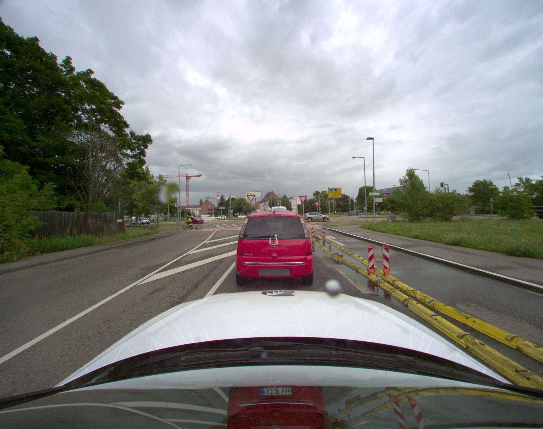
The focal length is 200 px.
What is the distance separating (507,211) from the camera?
20561mm

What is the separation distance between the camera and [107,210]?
14888 millimetres

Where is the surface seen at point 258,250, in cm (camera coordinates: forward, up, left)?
(403, -73, 34)

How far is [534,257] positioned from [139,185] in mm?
47668

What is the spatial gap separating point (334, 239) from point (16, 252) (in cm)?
1410

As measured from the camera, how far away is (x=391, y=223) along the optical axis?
19.1 meters

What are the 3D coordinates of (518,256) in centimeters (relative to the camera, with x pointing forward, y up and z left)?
(601, -126, -720)

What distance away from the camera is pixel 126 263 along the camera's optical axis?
7.28 meters

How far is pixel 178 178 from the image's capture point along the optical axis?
104ft

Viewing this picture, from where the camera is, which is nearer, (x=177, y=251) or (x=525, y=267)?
(x=525, y=267)

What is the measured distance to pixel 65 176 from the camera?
15713 mm

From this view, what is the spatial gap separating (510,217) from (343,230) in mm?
18853

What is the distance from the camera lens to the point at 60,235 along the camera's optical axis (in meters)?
11.1

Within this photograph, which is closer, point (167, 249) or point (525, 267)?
point (525, 267)

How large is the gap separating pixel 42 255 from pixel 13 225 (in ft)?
5.22

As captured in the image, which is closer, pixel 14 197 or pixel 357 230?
pixel 14 197

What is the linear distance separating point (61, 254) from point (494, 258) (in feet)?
54.6

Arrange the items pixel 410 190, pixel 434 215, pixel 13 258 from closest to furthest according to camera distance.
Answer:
pixel 13 258, pixel 434 215, pixel 410 190

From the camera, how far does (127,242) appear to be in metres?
13.1

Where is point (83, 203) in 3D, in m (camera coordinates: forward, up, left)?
(14.53, 0.72, 13.74)

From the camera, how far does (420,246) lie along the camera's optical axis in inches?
327

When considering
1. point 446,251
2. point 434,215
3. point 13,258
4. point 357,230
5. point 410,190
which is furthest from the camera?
point 410,190

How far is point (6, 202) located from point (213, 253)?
859cm
